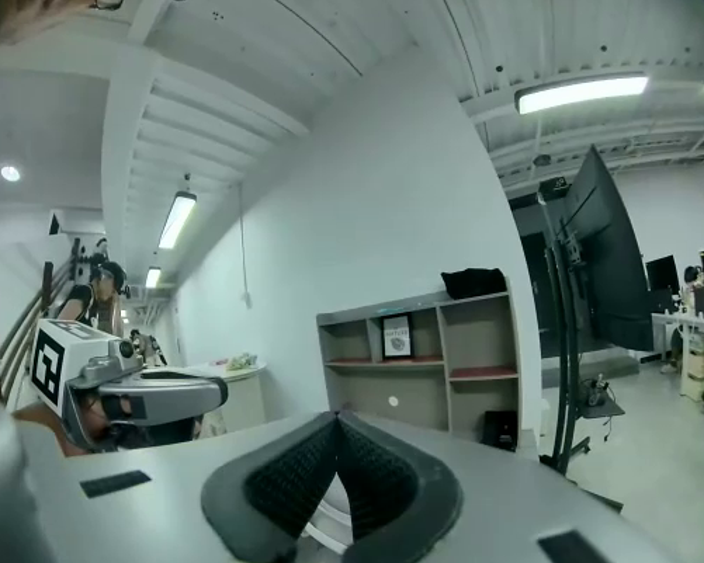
1. Camera distance of the point at 183,235? In cm, please. Leave out the unit.
254.5
2. Tell me the distance from the viewpoint to the point at 420,326. In cm, please. Leave out the unit.
92.0
3. Find the depth of the point at 339,149. In cm, please. Leave out the unit.
127.7
4. The point at 474,230 — depth? In cm, please. Leave out the unit.
82.1
5. Is the point at 463,205 at less than 40 centimeters from the camera?
no
6. how much deeper in the frame is the point at 270,358 than the point at 474,162
In cm, please. Leave out the unit.
72.7
7. So how far is the point at 270,358 from the point at 183,235? In cm, please. Leave out the unit.
241.2
